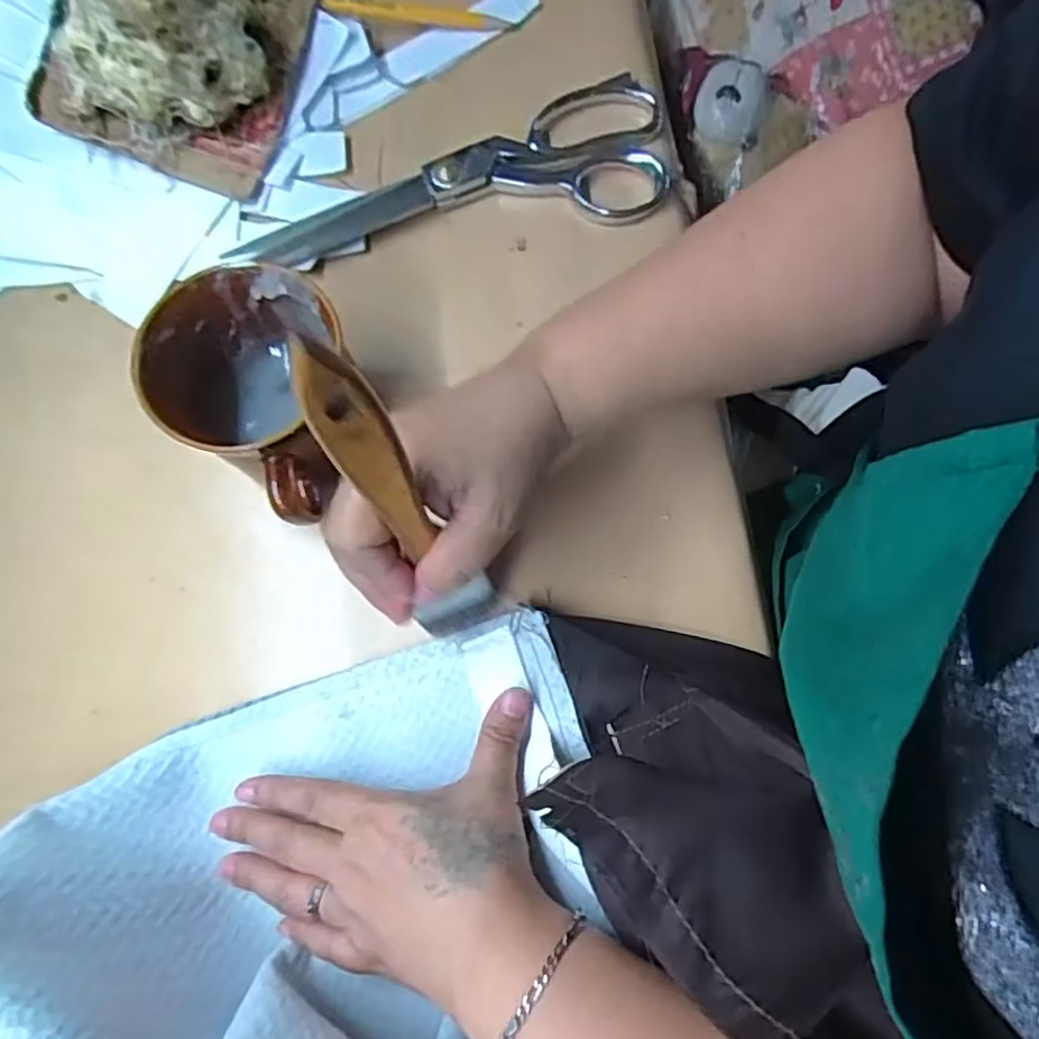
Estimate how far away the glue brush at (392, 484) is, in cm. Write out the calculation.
Edges: (290, 332), (469, 628)
Actual span parallel to the image plane ≈ 12.7 cm
Apparent span = sqrt((469 - 290)^2 + (628 - 332)^2) = 346 px
Focal length ≈ 690 px
Depth = focal length * actual span / apparent span = 690 * 12.7 / 346 = 25.3 cm
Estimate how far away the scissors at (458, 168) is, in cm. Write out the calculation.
Edges: (224, 260), (661, 107)
Actual span parallel to the image plane ≈ 25.1 cm
Apparent span = sqrt((661 - 224)^2 + (260 - 107)^2) = 463 px
Depth = focal length * actual span / apparent span = 690 * 25.1 / 463 = 37.4 cm
